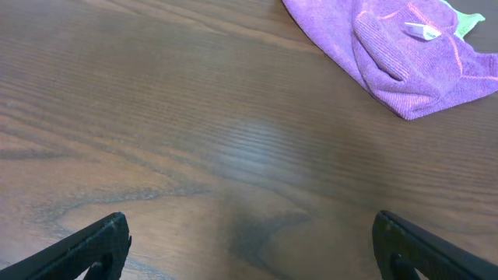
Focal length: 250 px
Nearest to the fingers out of the tag at (x=419, y=30) and the cloth at (x=424, y=76)? Answer: the cloth
